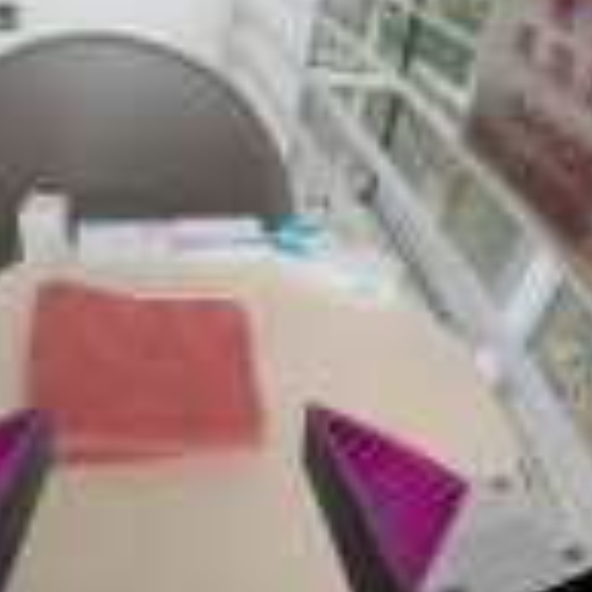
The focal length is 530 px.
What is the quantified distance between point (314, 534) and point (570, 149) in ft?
1.70

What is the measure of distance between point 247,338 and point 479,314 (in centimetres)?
44.0

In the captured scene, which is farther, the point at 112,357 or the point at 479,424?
the point at 479,424

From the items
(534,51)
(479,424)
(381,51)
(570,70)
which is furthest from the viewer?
(381,51)

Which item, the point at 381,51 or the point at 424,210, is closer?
the point at 424,210

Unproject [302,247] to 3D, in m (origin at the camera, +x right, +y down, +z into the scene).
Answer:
(0.008, -0.058, 0.643)

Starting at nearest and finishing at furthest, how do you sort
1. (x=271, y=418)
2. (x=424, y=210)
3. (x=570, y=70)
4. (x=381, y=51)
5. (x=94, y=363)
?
(x=94, y=363)
(x=271, y=418)
(x=570, y=70)
(x=424, y=210)
(x=381, y=51)

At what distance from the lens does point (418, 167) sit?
2.66m

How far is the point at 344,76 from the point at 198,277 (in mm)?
2309

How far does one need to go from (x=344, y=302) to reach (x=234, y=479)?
0.847 feet

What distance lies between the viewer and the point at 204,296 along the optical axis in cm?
57.1

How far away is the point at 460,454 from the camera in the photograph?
48.5 cm

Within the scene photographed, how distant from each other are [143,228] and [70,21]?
6.181 ft

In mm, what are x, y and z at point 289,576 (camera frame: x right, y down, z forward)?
(6, 215, 368)

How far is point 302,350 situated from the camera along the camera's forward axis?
0.54 meters

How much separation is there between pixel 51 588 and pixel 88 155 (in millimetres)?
1014

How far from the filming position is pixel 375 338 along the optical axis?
57.9 cm

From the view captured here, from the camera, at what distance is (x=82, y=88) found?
41.56 inches

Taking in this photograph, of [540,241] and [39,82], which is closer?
[540,241]

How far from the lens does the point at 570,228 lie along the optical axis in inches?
23.84

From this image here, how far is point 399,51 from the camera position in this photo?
8.674 ft

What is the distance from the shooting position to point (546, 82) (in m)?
0.60

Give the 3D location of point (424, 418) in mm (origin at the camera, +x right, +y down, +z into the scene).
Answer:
(130, 122, 512)
